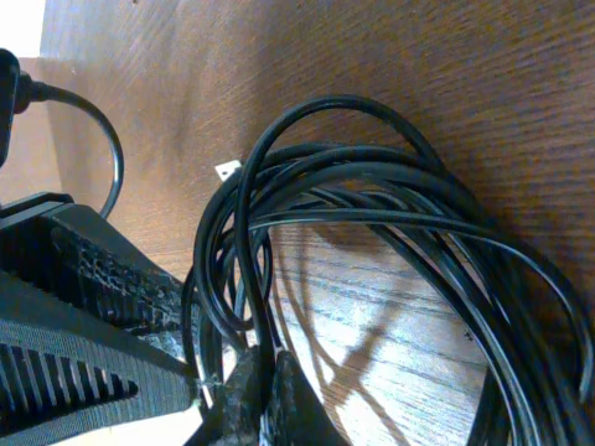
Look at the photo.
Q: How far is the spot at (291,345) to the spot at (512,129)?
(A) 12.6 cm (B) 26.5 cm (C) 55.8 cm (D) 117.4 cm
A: A
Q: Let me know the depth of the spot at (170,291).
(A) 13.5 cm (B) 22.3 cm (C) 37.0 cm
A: A
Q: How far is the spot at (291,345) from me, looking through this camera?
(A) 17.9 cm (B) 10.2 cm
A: A
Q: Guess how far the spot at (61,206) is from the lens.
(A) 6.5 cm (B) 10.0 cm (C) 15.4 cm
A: C
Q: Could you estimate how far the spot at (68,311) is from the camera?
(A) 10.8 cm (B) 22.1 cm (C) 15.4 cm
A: A
